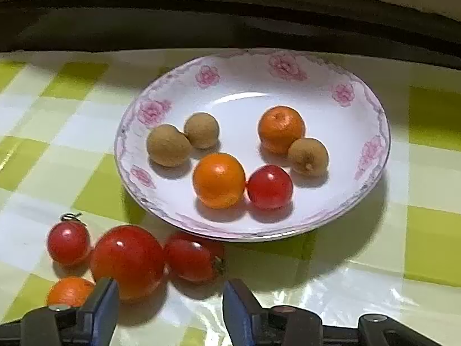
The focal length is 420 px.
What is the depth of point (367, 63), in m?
0.292
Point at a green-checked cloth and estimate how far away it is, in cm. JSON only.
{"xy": [439, 251], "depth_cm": 20.9}
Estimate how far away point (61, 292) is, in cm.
21.6
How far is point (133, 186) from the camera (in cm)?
25.0
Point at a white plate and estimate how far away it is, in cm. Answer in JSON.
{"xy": [233, 85], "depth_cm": 32.4}
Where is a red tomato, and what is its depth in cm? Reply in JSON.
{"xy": [195, 258], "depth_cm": 22.0}
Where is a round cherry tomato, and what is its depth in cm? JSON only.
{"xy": [130, 256], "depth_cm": 21.5}
